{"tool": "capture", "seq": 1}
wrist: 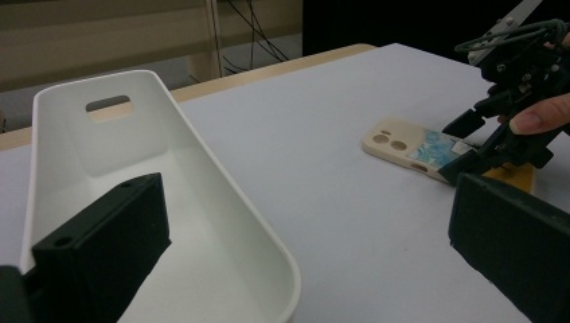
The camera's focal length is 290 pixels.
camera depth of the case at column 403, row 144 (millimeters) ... 333
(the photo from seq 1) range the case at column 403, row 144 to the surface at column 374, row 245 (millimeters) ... 144
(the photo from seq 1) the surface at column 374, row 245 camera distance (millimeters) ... 239
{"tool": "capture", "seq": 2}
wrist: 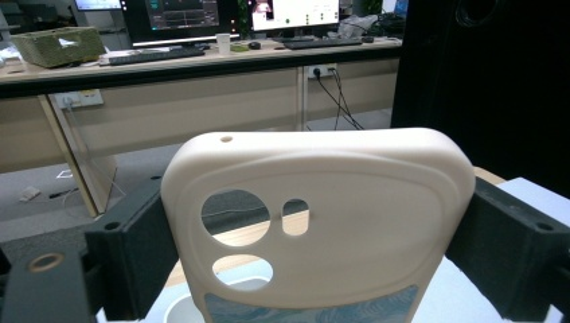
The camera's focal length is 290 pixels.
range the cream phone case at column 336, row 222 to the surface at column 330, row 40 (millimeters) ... 1766
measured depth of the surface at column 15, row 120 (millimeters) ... 1228
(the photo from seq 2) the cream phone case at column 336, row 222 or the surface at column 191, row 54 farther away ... surface at column 191, row 54
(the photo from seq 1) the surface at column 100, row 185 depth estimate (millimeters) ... 294
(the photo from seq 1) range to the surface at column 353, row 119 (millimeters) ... 399
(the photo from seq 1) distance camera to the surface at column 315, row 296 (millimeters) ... 205
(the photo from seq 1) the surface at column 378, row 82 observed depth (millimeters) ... 496
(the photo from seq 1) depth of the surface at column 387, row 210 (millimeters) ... 269
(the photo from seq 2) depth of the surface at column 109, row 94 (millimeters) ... 1332
